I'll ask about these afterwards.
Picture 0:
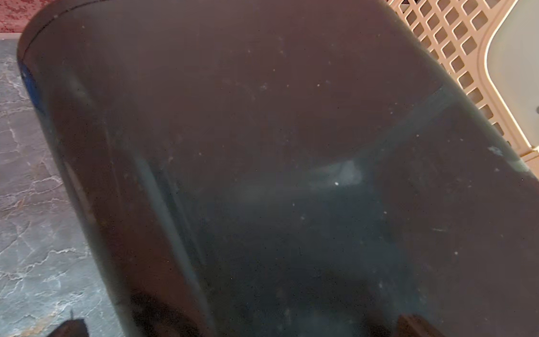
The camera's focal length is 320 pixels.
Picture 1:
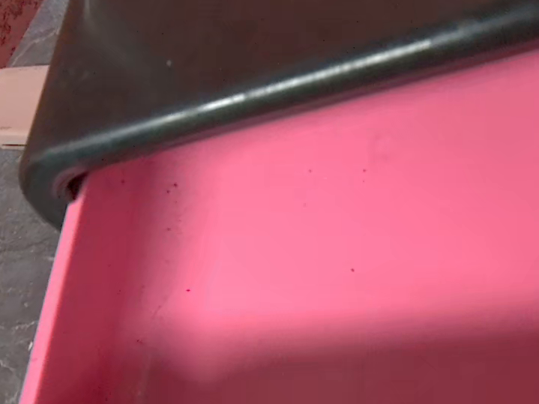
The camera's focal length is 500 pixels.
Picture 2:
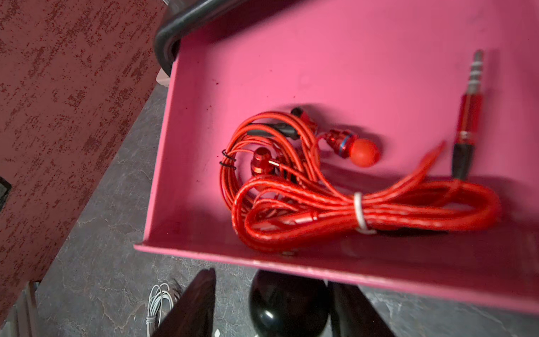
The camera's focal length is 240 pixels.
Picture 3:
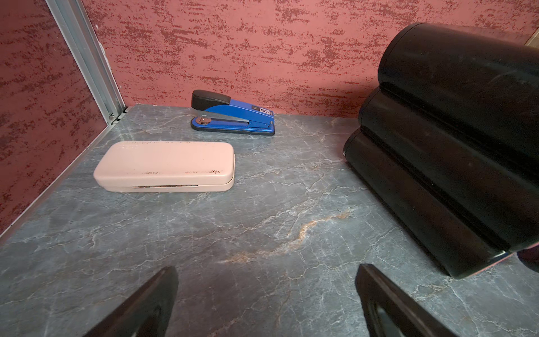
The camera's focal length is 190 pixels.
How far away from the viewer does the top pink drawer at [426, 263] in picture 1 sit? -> 0.125 meters from the camera.
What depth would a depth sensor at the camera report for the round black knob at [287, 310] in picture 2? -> The round black knob at [287, 310] in picture 2 sits about 0.085 meters away.
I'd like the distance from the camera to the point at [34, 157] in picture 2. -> It's about 0.506 meters away.
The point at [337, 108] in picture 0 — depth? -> I'd estimate 0.142 meters.
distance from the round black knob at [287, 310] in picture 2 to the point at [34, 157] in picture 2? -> That's roughly 0.664 meters.
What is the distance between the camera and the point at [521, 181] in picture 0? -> 0.162 meters, roughly.
